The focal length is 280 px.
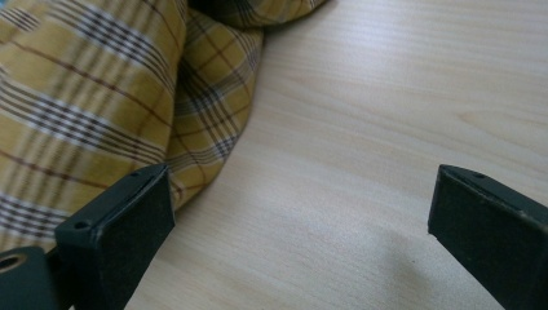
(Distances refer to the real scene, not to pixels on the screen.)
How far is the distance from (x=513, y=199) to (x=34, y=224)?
0.430ft

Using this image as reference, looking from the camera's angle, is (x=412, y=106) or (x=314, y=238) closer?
(x=314, y=238)

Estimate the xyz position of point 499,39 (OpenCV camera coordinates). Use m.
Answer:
(0.138, -0.071, 0.170)

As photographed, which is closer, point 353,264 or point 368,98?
point 353,264

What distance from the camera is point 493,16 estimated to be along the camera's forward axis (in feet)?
0.590

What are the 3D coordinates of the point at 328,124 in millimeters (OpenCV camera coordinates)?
(31, -17, 155)

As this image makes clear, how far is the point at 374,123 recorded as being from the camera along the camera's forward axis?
152 millimetres

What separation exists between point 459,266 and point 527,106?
96 mm

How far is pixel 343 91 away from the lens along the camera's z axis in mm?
166

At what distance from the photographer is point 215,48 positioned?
0.142 meters

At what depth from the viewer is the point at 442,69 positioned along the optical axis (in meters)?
0.164

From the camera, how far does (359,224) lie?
0.126 m

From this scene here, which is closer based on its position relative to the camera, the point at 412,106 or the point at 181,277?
the point at 181,277

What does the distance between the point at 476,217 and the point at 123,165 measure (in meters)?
0.107

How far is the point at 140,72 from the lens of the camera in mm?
95

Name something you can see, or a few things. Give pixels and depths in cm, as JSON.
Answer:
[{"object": "cloth", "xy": [96, 97], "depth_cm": 8.8}]

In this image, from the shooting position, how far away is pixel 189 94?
6.05 inches

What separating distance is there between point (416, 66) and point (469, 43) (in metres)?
0.038
